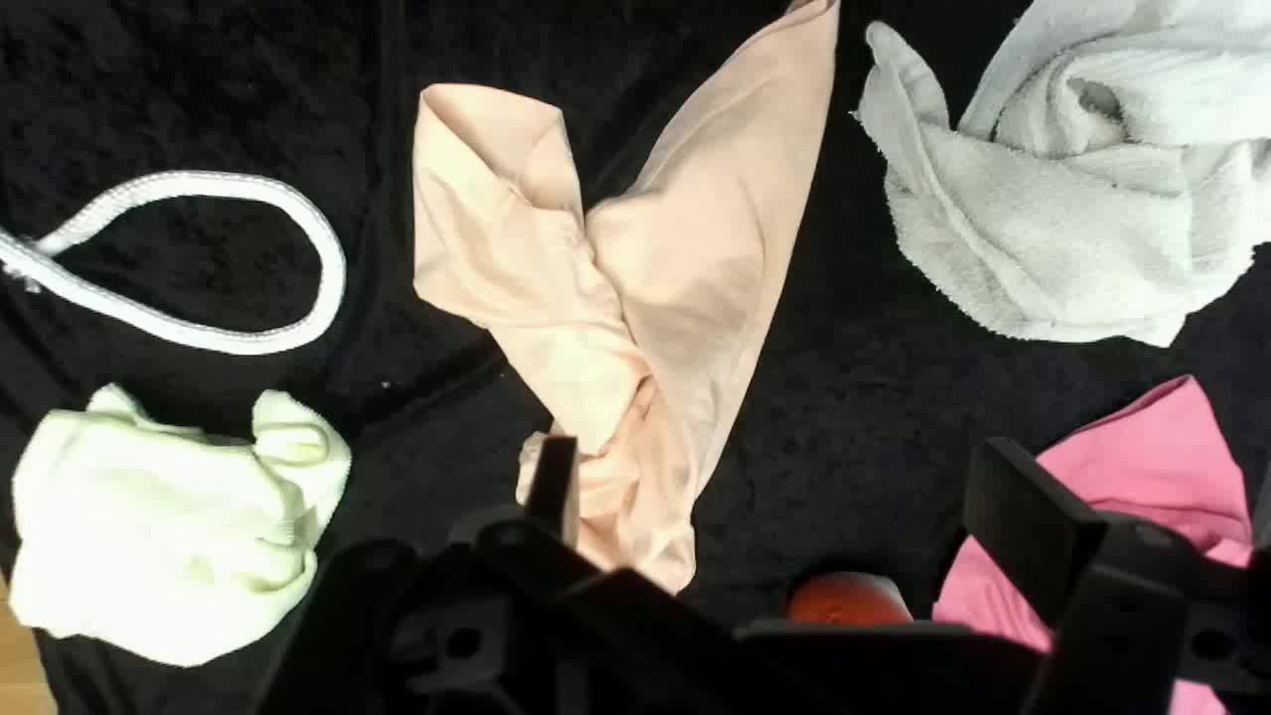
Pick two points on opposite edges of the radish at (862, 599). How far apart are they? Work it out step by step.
Real size ≈ 6.9 cm
Edge pixels: (790, 599), (903, 599)
Size in the image = 903 - 790 = 113 px
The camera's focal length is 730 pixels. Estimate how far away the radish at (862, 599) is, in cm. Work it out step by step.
Distance from the camera = focal length * real size / size in the image = 730 * 6.9 / 113 = 44.6 cm
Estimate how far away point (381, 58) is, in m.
0.382
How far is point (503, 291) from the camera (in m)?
0.374
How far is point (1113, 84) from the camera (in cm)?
32.9
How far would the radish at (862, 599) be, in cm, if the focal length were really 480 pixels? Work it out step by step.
Distance from the camera = focal length * real size / size in the image = 480 * 6.9 / 113 = 29.3 cm
